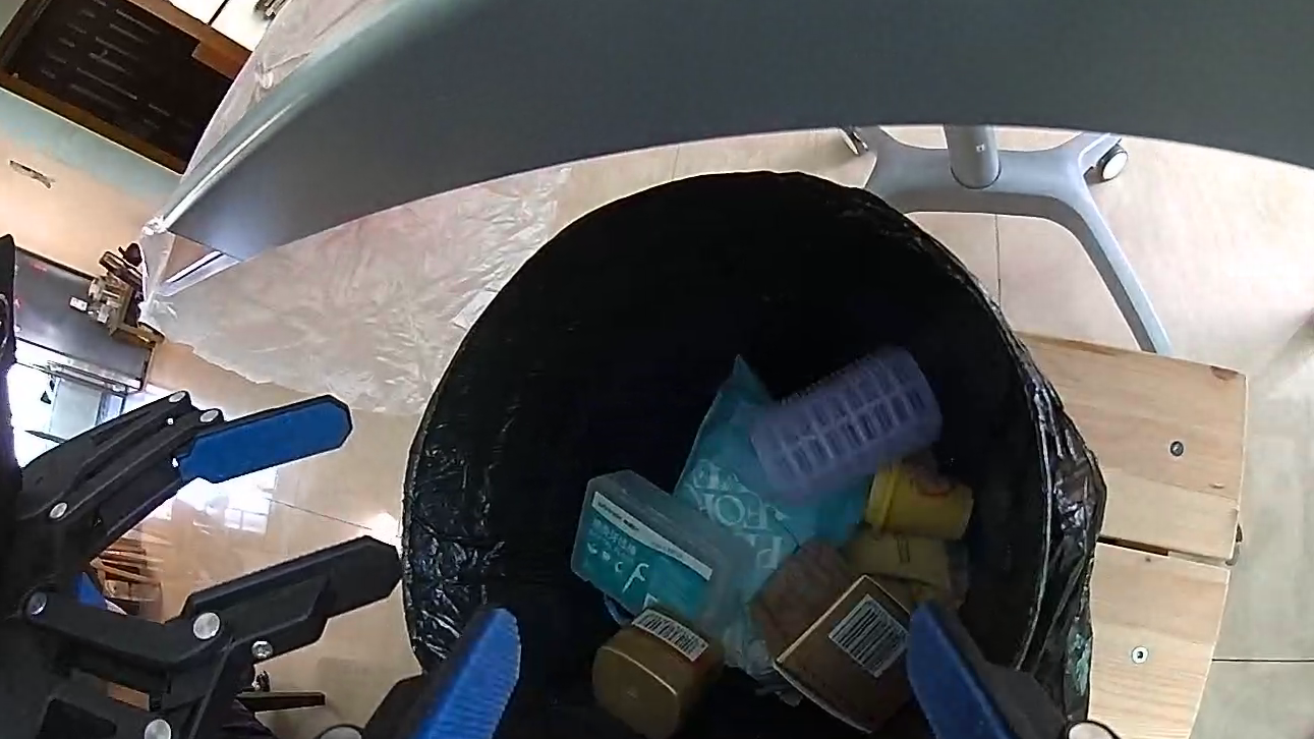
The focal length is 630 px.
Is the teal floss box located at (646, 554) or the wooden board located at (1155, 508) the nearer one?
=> Should be the teal floss box.
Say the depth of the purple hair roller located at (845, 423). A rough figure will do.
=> 24 centimeters from the camera.
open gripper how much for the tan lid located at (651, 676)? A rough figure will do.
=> That'd be about 4 centimeters.
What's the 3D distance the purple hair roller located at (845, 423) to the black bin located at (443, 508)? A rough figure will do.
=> It's about 17 centimeters.
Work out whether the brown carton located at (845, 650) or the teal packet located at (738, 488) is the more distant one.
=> The teal packet, I'd say.
